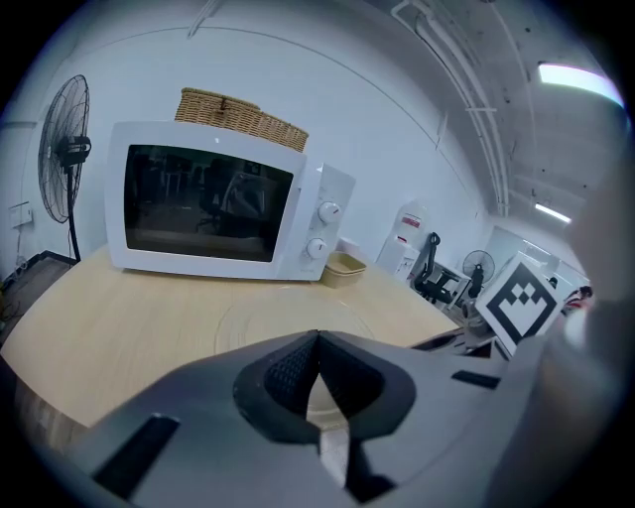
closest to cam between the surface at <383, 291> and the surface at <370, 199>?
the surface at <383, 291>

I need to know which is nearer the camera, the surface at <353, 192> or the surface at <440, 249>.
the surface at <353, 192>

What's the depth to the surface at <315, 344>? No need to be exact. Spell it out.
four inches

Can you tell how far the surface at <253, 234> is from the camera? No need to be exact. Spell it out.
ten inches

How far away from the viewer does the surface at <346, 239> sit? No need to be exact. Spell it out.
twenty-one inches

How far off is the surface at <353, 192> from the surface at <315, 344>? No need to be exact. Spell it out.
fifty-three inches

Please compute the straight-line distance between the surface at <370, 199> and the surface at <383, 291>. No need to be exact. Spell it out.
forty-four inches

